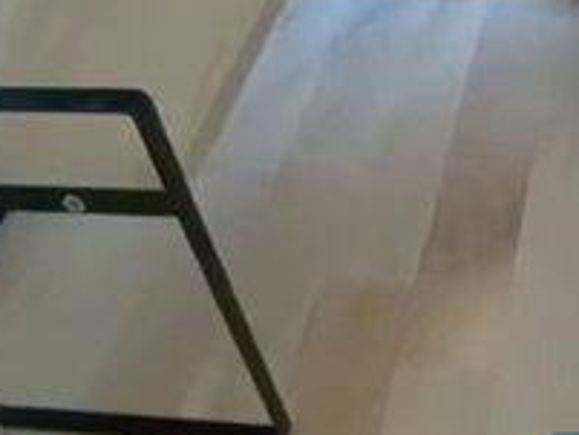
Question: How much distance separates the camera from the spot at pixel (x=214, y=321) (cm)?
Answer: about 47.2 centimetres

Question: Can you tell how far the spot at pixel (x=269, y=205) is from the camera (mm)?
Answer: about 524 millimetres

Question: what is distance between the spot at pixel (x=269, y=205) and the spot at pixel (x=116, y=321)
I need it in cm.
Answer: about 10.1 centimetres

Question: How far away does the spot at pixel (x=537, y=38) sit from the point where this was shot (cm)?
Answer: about 58.4 centimetres

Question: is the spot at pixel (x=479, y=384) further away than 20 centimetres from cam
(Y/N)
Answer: Y

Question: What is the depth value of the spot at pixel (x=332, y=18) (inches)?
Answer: about 25.4 inches

